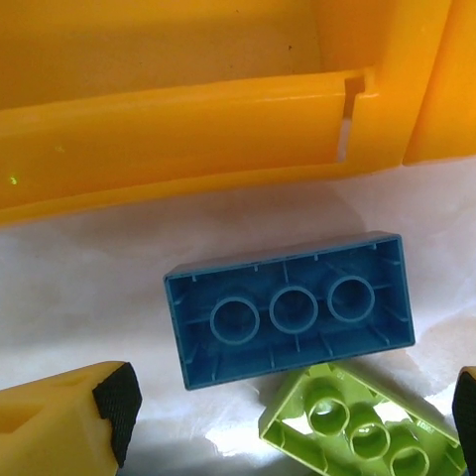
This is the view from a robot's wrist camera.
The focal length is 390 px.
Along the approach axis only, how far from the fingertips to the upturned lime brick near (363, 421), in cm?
1.5 centimeters.
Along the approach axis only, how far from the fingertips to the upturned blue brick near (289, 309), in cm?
2.2 centimeters.
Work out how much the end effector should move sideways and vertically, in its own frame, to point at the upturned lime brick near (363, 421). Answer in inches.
Right by 0.8 inches and down by 1.3 inches.
